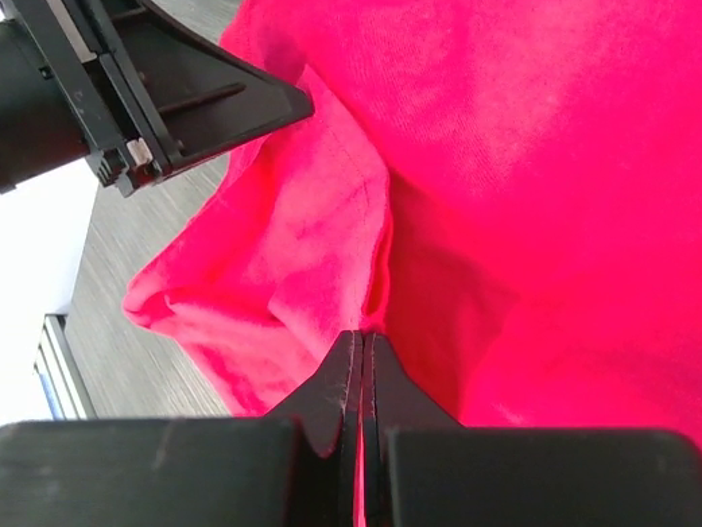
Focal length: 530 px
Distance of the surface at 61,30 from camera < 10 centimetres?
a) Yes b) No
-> b
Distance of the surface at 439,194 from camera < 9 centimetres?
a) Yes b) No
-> b
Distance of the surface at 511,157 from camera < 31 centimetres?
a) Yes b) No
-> a
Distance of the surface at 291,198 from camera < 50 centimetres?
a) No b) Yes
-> b
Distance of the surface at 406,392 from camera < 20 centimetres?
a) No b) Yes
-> b
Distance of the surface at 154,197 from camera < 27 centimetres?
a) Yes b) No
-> b
